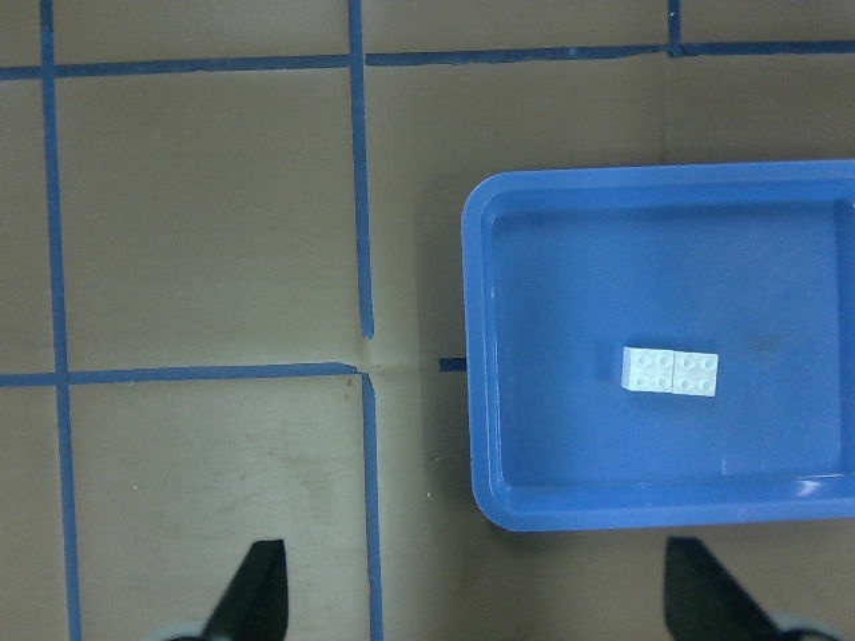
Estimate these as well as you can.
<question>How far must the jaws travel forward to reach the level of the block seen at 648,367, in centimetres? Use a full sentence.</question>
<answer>The block seen at 648,367 lies ahead of the gripper tips, along the gripper axis, by 30.5 centimetres.</answer>
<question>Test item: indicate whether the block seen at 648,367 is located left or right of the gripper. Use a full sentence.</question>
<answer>The lateral correction needed for the block seen at 648,367 is to the right.</answer>
